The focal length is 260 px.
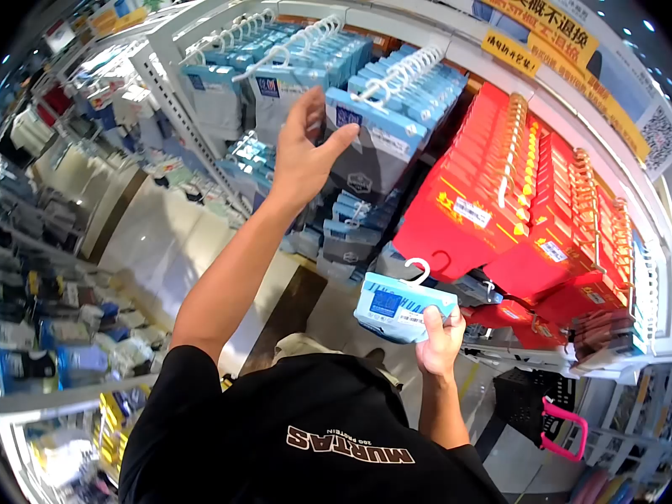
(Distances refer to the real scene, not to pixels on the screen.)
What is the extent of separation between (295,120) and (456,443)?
1.748 ft

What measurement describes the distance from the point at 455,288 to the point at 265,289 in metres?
1.191

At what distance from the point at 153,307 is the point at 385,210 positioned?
6.697 ft

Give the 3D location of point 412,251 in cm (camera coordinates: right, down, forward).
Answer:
(11.3, -0.1, 36.9)

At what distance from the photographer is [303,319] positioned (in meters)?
1.572

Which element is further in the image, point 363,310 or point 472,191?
point 363,310

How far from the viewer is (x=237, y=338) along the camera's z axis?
61.84 inches

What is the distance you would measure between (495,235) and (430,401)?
27.1cm

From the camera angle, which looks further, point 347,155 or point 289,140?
point 347,155

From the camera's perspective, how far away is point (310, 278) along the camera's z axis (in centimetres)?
158.9

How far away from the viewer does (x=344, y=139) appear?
0.272 meters

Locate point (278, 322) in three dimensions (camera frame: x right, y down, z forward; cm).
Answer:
(-36.9, 45.2, 158.6)

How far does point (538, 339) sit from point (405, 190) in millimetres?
603

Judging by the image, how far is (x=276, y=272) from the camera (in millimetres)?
1500

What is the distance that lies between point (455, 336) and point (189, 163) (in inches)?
35.23

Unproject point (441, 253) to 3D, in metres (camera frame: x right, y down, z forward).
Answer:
(0.149, 0.000, 0.343)

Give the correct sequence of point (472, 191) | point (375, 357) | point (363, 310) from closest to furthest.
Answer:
point (472, 191) → point (363, 310) → point (375, 357)

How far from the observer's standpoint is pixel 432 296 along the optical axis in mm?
298

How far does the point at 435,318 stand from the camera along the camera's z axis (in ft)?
0.970

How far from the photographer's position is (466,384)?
1636mm

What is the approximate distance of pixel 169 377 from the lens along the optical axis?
0.212 metres

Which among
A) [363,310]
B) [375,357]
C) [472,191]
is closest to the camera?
[472,191]

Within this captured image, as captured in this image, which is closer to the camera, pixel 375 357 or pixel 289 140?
pixel 289 140
